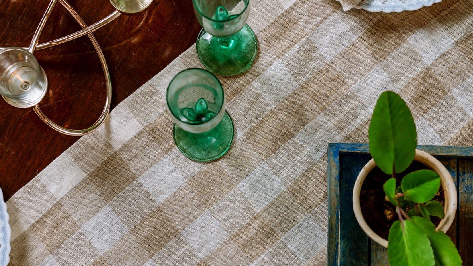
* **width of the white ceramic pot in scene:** 0.097 m
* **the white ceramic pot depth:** 0.667 m
